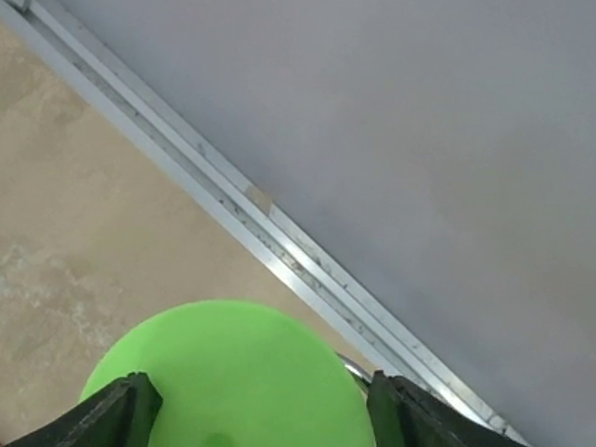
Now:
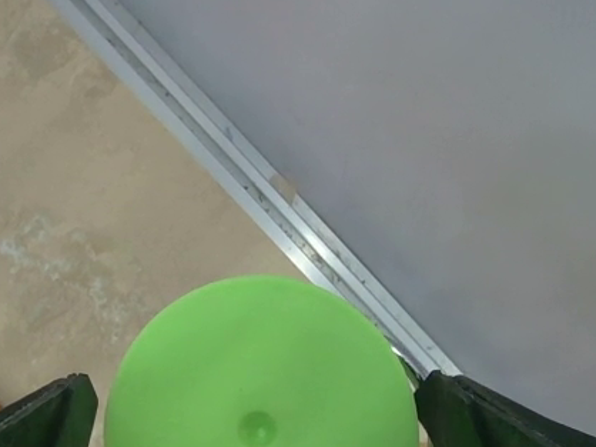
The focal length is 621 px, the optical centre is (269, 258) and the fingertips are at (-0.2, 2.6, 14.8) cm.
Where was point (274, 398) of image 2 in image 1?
[234, 418]
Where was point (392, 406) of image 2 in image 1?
[345, 415]
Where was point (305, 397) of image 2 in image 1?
[263, 414]
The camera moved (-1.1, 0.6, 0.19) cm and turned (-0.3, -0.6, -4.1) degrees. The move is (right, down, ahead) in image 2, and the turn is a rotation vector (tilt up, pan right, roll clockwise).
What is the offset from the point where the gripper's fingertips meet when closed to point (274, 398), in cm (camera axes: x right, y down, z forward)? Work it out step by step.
In image 1: (234, 418)
Lens distortion: small
With the camera's turn undone = (234, 418) rotated by (0.3, 0.6, 4.1) degrees = (229, 412)
Parallax in x = 229 - 274 = -45 px
Pixels from centre = 229 - 269 = -40 px
Depth = (focal length * move right - pixels from centre * move ahead) / parallax = (621 * (-1.1) - (-40) * 0.19) / (-45) = (-683.1 - (-7.6)) / (-45) = -675.5 / (-45) = 15.0 cm
Right of the camera = (x - centre x) * depth / focal length = (274 - 269) * 15.0 / 621 = 0.1 cm
Down from the camera = (y - centre y) * depth / focal length = (398 - 258) * 15.0 / 621 = 3.4 cm
From the fingertips = (right, down, depth) - fingertips = (0.1, 3.4, 15.0) - (-0.2, 2.6, 14.8) = (0.3, 0.8, 0.2) cm
Between the fingers? yes
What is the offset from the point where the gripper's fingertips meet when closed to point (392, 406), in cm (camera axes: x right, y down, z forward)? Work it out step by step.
In image 1: (345, 415)
Lens distortion: small
With the camera's turn undone = (345, 415) rotated by (0.3, 0.6, 4.1) degrees = (340, 417)
Parallax in x = 340 - 392 = -52 px
Pixels from centre = 340 - 269 = 71 px
Depth = (focal length * move right - pixels from centre * move ahead) / parallax = (621 * (-1.1) - 71 * 0.19) / (-52) = (-683.1 - 13.49) / (-52) = -696.59 / (-52) = 13.4 cm
Right of the camera = (x - centre x) * depth / focal length = (392 - 269) * 13.4 / 621 = 2.7 cm
Down from the camera = (y - centre y) * depth / focal length = (406 - 258) * 13.4 / 621 = 3.2 cm
From the fingertips = (right, down, depth) - fingertips = (2.7, 3.2, 13.4) - (-0.2, 2.6, 14.8) = (2.9, 0.6, -1.4) cm
Between the fingers? maybe
